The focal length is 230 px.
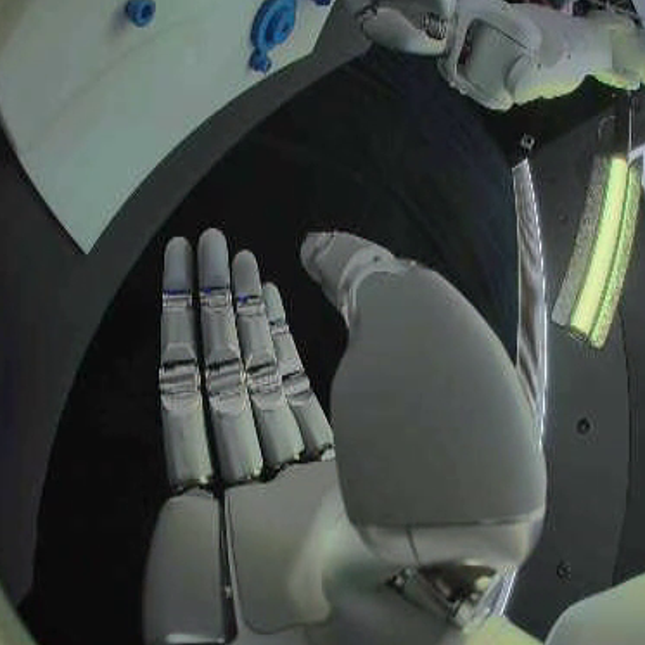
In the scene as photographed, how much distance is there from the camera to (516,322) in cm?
133.9

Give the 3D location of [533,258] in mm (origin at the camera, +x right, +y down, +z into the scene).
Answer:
(1754, -439, 1428)

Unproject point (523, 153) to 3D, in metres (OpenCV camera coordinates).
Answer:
(2.271, -1.592, 1.787)

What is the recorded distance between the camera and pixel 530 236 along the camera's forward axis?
151.6 cm

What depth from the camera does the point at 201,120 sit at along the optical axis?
20.7 cm

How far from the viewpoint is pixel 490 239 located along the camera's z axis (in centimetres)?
123.6

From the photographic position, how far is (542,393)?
105.4 cm

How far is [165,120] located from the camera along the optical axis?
0.512ft

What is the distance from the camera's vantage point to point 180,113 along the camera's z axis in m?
0.168

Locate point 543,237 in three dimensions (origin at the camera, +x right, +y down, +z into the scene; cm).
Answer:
(188.9, -59.8, 139.1)

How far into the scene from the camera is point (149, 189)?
20.1 centimetres

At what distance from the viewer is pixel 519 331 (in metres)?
1.337
